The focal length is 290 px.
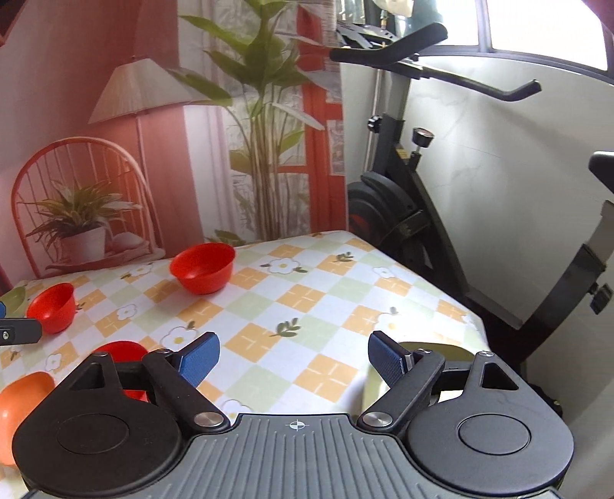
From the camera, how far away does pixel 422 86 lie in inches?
30.73

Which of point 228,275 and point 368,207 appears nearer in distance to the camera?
point 228,275

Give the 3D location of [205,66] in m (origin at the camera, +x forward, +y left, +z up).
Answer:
(0.497, 0.195, 0.446)

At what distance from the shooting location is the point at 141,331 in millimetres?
388

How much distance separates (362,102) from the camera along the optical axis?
95.2cm

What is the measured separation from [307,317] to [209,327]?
141 mm

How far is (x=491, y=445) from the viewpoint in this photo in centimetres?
4.1

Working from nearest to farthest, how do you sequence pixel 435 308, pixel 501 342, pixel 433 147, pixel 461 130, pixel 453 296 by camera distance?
pixel 435 308 < pixel 501 342 < pixel 453 296 < pixel 461 130 < pixel 433 147

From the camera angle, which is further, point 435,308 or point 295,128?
point 295,128

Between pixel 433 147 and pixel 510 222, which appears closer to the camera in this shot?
pixel 510 222

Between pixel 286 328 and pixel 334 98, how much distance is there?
0.572m

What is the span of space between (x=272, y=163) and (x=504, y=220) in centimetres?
68.8

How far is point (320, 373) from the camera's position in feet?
1.044

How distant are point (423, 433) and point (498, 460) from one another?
0.019 meters

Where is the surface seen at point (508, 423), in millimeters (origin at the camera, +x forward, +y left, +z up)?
(45, -50, -36)

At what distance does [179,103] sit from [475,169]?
840 mm

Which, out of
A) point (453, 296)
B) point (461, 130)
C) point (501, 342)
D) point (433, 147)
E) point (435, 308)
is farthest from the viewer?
point (433, 147)

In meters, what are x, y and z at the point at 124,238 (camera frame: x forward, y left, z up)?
(0.643, 0.436, 0.077)

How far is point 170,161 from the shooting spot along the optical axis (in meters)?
0.586

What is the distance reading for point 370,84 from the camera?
0.923 meters

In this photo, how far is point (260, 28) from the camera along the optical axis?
485 mm

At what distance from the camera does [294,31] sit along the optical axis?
0.509 meters

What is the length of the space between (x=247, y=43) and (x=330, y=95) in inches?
9.60
